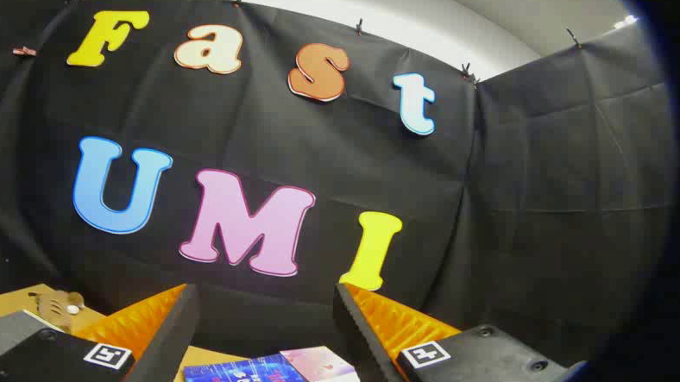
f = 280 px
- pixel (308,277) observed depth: 32.8 inches.
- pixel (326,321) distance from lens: 33.1 inches.
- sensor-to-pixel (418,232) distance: 38.0 inches.
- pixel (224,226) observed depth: 30.1 inches.
